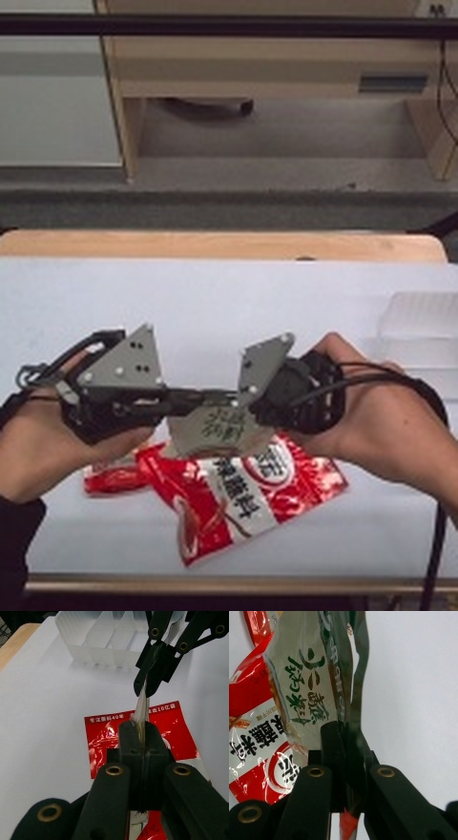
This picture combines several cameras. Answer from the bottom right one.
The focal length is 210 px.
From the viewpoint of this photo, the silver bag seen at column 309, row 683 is 10.4 cm away.
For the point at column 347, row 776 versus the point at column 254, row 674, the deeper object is the point at column 254, row 674.
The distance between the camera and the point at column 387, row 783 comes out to 6.7 cm.
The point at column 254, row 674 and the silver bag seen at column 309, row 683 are 14.3 cm apart.
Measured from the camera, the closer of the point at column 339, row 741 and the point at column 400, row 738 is the point at column 339, row 741.
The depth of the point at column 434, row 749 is 34.8 cm.
